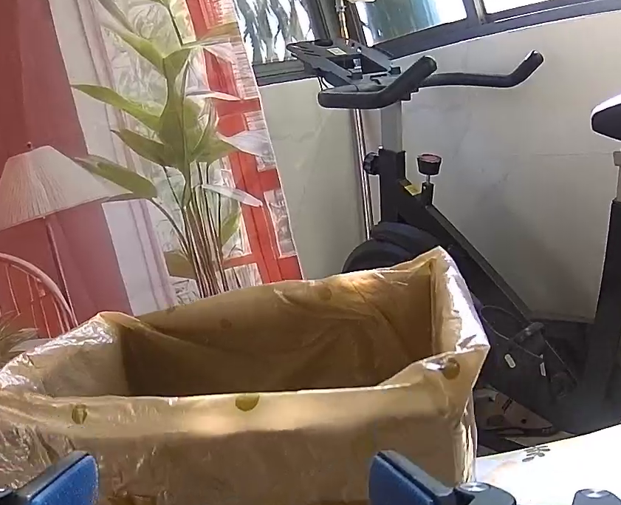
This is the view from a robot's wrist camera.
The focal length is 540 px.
Estimate depth: the exercise bike at (494, 281). (Unit: centimetres) Reply in plain English.
=> Approximately 107.2 centimetres.
camera distance: point (405, 339) less than point (494, 150)?
=> Yes.
Estimate the distance from the camera to point (158, 444). (Unit: centimetres) Reply in plain English.
=> Somewhere near 23.7 centimetres.
In terms of distance from the camera, by what margin does point (365, 131) exceed point (154, 422), in centimetres? Reply in plain English.
=> Just about 136.4 centimetres.
What is the depth value of point (246, 170), in centimetres? Reply in plain English.
=> 110.7 centimetres or so.
How far do you reckon the exercise bike at (494, 281) is from point (154, 422), in centimetres? Reply in plain English.
=> The distance is about 94.9 centimetres.
